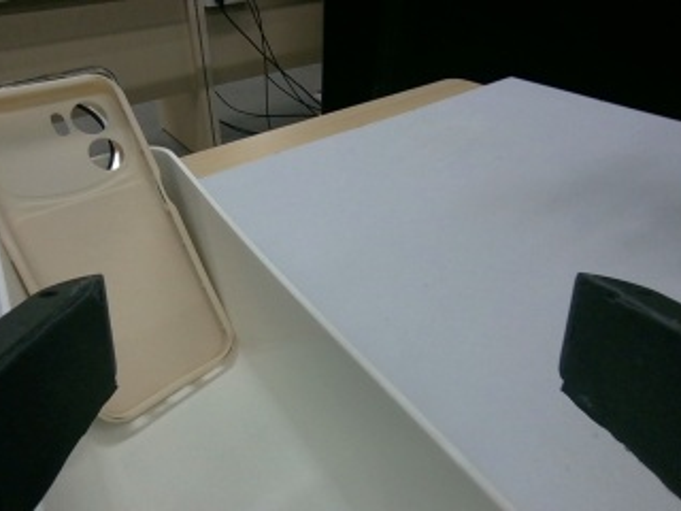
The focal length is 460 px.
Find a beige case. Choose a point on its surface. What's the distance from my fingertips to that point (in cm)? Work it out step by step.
Where the fingertips would meet: at (341, 282), depth ≈ 11.2 cm
Beige case: at (47, 133), depth ≈ 23.0 cm
Ahead = object depth - fingertip depth = 23.0 - 11.2 = 11.8 cm
Right of the fingertips ≈ -13.6 cm
Down from the fingertips ≈ -6.8 cm
Distance = sqrt(ahead^2 + right^2 + down^2) = sqrt(11.8^2 + (-13.6)^2 + (-6.8)^2) = 19.2 cm
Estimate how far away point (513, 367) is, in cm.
25.3
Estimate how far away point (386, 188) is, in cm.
41.4
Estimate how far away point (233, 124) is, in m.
2.15
